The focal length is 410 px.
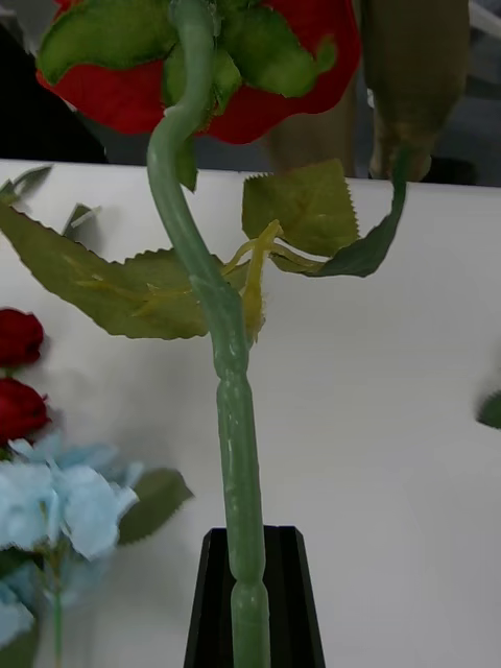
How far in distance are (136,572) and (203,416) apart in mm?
135

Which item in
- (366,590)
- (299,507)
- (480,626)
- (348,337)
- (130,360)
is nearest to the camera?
(480,626)

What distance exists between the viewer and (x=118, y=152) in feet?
6.118

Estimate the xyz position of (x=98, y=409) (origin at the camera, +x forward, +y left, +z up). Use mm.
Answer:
(407, 146, -74)

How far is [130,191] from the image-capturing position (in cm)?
51.7

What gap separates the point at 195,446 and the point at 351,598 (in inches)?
6.33

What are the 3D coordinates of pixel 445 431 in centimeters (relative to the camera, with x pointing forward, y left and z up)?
(28.4, -13.9, -6.7)

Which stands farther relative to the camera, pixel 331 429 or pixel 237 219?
pixel 237 219

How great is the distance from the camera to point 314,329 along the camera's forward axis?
0.350 m

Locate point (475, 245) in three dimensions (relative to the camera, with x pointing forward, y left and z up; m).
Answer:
(0.323, -0.182, 0.071)

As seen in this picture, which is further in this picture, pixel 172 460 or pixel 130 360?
pixel 130 360

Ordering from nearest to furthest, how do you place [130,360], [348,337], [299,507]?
[299,507] → [348,337] → [130,360]

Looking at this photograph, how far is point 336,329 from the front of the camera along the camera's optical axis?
1.123 ft

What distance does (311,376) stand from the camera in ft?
1.102

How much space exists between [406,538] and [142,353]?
27.9 cm

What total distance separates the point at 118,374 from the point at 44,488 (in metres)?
0.153

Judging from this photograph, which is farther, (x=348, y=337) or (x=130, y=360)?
(x=130, y=360)

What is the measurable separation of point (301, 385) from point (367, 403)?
0.055 metres

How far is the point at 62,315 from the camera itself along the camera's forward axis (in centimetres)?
48.0

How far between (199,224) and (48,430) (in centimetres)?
26.9

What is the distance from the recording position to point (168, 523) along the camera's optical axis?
1.100 feet

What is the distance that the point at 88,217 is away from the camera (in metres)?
0.529

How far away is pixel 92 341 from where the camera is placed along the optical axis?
445mm
